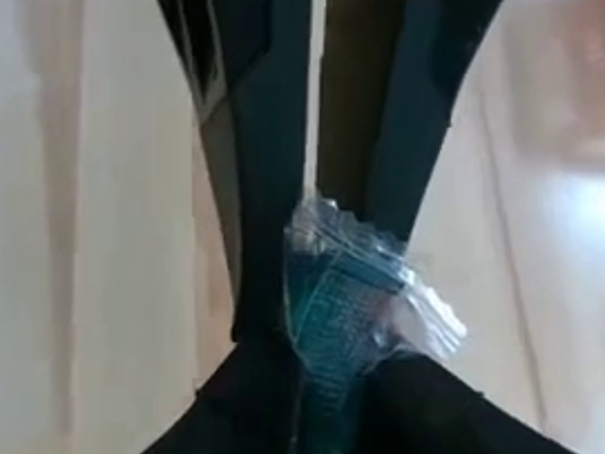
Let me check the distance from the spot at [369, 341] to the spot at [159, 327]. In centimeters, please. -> roughly 16.6 centimetres
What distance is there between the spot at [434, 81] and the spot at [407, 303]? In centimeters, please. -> roughly 2.9 centimetres
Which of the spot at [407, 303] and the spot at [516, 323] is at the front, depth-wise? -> the spot at [407, 303]
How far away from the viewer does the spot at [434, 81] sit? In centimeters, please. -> roughly 9.6 centimetres
